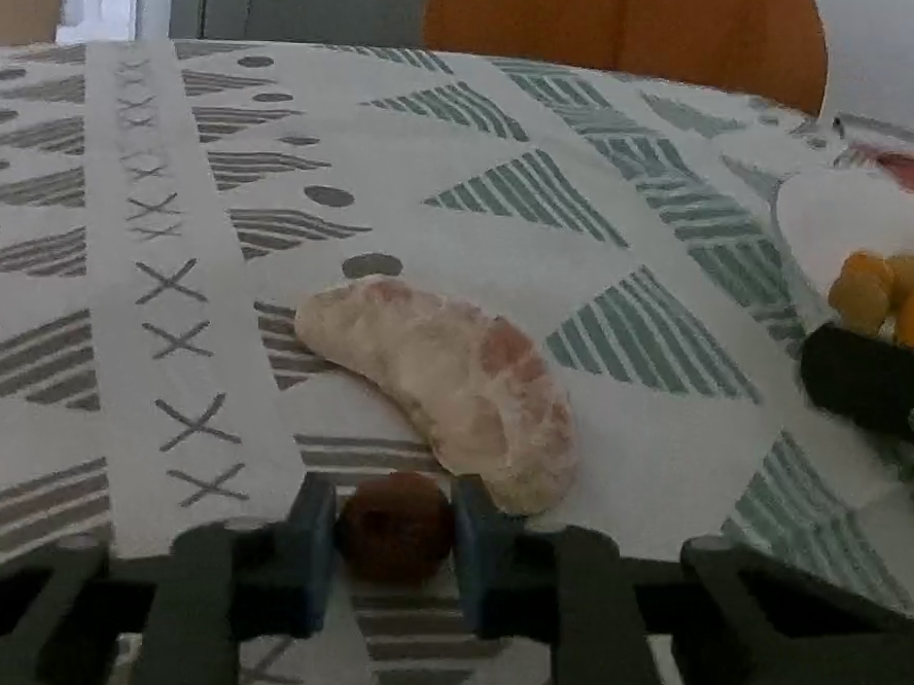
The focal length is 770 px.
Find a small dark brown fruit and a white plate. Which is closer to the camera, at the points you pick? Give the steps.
Small dark brown fruit: at (396, 523), depth: about 13.8 cm
White plate: at (825, 216), depth: about 29.2 cm
Comparison: 13.8 < 29.2
Answer: small dark brown fruit
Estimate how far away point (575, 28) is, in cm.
69.0
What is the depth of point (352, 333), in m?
0.209
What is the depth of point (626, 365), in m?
0.232
